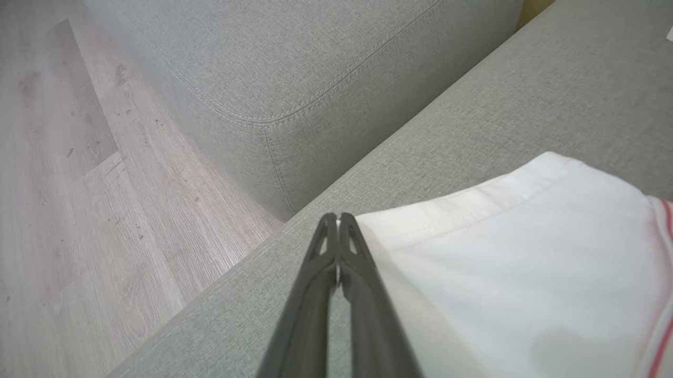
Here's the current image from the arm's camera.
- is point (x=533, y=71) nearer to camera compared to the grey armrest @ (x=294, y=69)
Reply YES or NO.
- YES
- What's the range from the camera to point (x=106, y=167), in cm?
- ~74.3 centimeters
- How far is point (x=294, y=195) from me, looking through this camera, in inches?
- ~13.2 inches
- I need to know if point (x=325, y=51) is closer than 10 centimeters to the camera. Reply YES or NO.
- NO
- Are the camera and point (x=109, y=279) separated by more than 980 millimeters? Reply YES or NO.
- NO
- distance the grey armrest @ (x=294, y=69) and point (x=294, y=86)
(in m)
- ~0.022 meters
